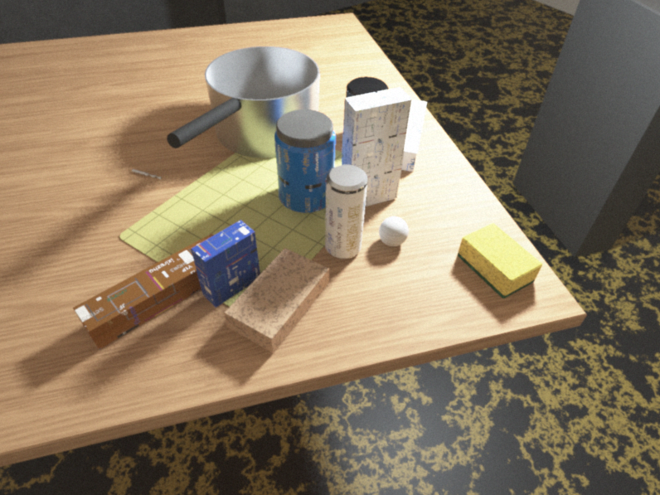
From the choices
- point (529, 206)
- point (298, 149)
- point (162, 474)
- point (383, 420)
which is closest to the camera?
point (298, 149)

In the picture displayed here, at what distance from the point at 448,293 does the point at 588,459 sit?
3.104 ft

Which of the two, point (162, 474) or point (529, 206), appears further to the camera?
point (529, 206)

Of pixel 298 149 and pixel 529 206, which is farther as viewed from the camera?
pixel 529 206

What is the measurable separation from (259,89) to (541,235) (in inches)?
52.19

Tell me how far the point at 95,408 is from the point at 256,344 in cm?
19.1

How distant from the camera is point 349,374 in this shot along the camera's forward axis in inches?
23.20

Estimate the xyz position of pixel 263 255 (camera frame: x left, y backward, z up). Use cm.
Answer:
(9.7, -70.8, -1.2)

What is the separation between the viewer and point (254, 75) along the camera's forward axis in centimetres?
95.8

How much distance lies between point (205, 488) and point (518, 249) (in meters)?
0.99

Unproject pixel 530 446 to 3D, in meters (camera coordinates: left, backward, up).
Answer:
(-0.536, -1.307, -0.532)

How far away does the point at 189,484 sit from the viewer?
4.018 feet

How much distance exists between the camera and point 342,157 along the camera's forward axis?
29.05 inches

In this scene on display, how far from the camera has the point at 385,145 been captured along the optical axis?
2.336ft

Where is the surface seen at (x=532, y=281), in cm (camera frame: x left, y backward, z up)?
(-28.2, -68.0, -4.7)

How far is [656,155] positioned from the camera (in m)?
1.49

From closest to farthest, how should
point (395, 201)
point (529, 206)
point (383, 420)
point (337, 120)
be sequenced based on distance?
point (395, 201) → point (337, 120) → point (383, 420) → point (529, 206)

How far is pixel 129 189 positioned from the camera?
808 millimetres

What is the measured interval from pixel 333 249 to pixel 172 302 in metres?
0.23

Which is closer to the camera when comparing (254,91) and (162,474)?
(254,91)

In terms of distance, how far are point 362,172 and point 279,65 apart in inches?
16.89

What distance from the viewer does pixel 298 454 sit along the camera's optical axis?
1.28m

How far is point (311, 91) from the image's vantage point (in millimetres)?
830
